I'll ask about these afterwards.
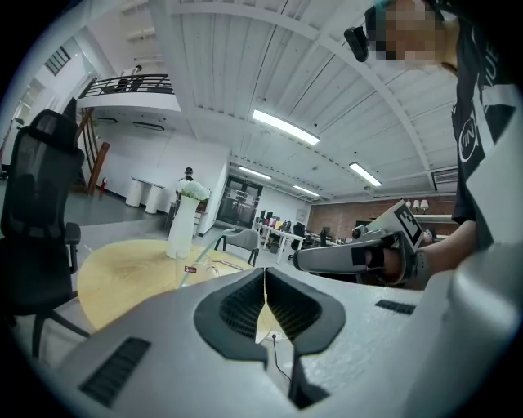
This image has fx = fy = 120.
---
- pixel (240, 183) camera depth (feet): 16.2
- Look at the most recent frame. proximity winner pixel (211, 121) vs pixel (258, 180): pixel (211, 121)
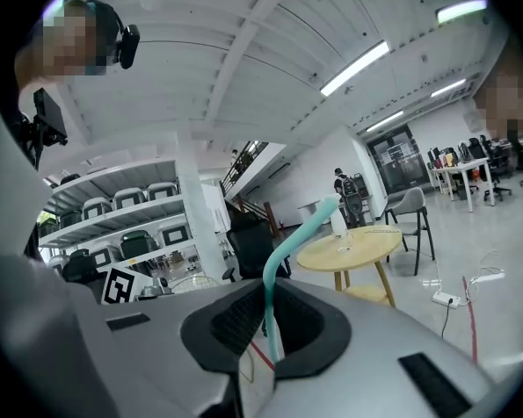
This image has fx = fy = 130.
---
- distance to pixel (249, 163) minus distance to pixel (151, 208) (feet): 13.0
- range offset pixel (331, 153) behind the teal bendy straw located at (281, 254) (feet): 11.4
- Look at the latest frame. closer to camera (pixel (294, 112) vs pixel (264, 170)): pixel (294, 112)
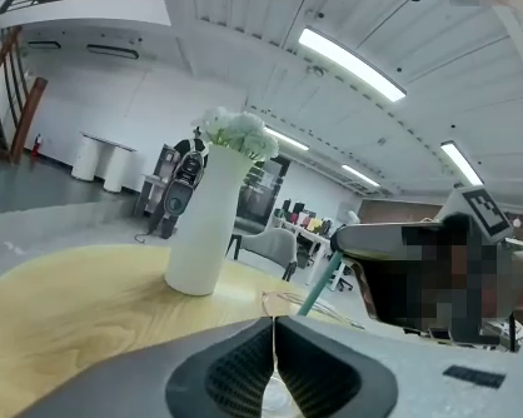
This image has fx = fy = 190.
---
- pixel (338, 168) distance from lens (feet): 15.4
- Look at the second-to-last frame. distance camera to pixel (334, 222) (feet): 2.6
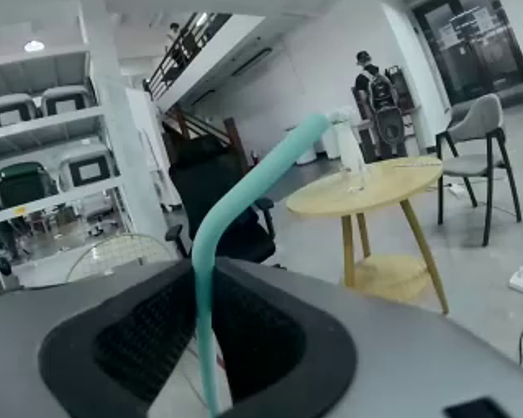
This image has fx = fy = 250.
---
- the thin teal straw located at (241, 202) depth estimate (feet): 0.3
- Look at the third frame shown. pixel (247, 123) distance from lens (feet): 0.9
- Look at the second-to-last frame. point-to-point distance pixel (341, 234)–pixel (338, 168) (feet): 16.5
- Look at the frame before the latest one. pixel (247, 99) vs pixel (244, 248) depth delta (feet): 7.8
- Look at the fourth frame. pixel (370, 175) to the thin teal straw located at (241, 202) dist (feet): 3.4
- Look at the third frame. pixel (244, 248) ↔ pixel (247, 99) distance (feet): 11.8
